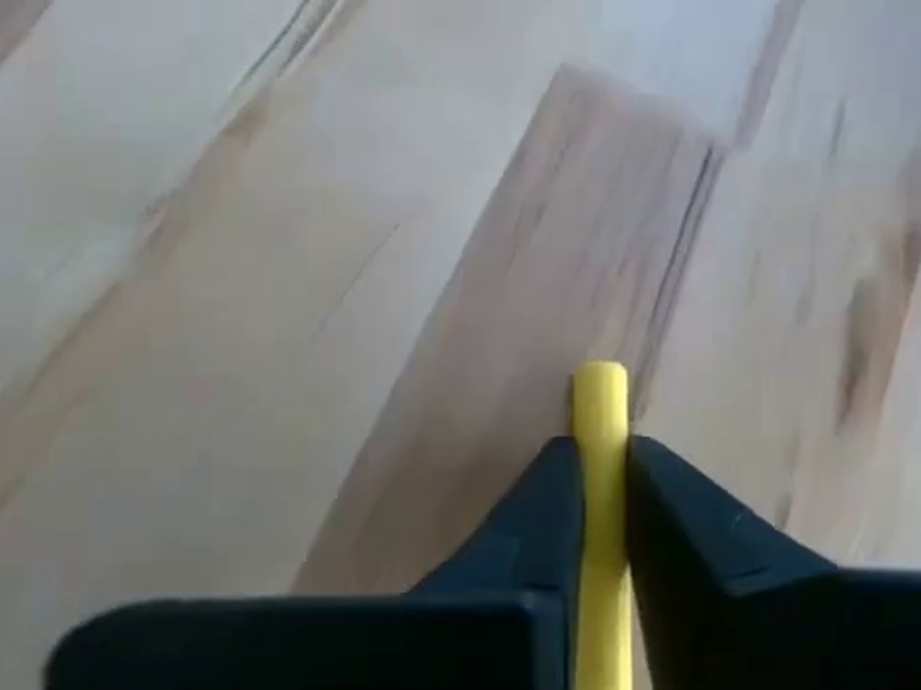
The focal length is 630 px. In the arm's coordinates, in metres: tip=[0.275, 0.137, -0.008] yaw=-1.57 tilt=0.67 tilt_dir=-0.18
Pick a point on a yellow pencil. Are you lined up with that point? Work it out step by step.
Yellow pencil: pixel (600, 418)
Going straight down, the gripper lands at: (590, 464)
Gap right in the image ≈ -0.002 m
Gap up in the image ≈ 0.005 m
Image right, in the arm's axes = (cos(yaw), sin(yaw)) = (cos(-1.57), sin(-1.57)) = (0.001, -1.000)
Image up, in the arm's axes = (-sin(yaw), cos(yaw)) = (1.000, 0.001)
Move = gap right · image right + gap up · image up = -0.002 · (0.001, -1.000) + 0.005 · (1.000, 0.001) = (0.005, 0.002) m
Target = tip + move = (0.275, 0.137) + (0.005, 0.002) = (0.280, 0.139) m
Length of the move = √(0.005² + 0.002²) = 0.005 m
Lined up (within 0.02 m)? 0.005 < 0.02, so yes
